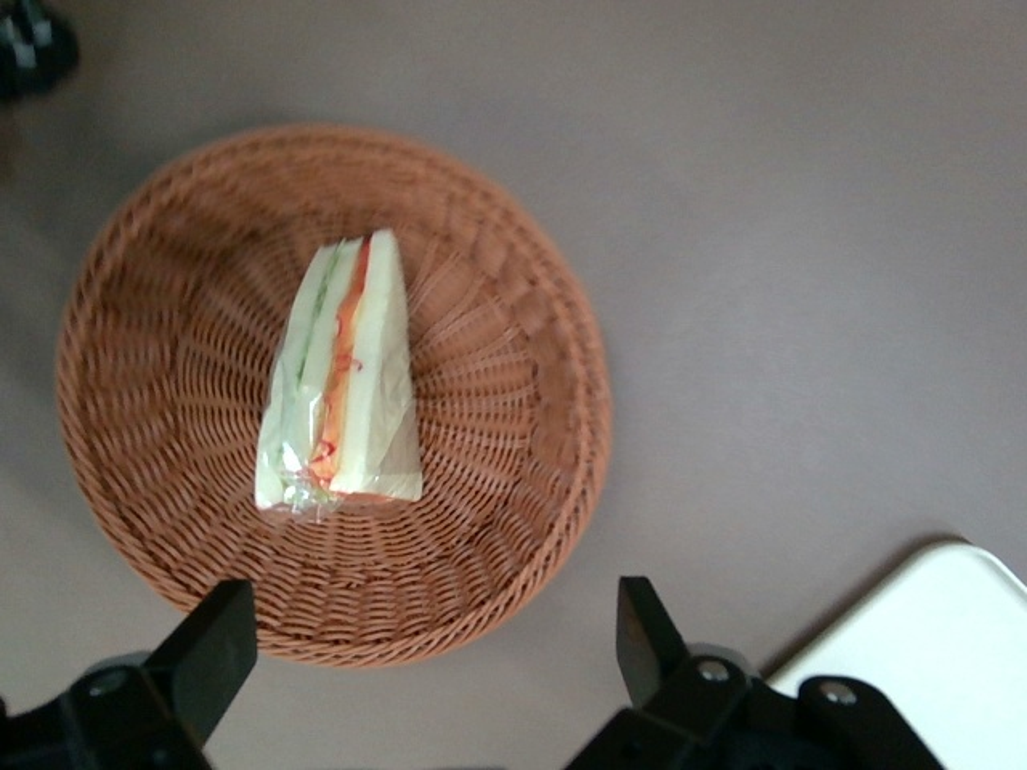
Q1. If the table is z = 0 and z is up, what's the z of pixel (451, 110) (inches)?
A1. 0.0

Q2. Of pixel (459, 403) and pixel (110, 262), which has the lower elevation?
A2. pixel (459, 403)

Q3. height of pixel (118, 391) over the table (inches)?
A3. 1.4

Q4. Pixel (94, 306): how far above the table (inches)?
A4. 2.3

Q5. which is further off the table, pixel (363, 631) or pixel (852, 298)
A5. pixel (363, 631)

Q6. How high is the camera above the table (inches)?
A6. 14.6

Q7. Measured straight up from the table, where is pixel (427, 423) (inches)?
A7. 0.7

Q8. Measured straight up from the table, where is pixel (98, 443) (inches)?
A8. 1.8

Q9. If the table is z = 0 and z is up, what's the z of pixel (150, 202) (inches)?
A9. 2.2

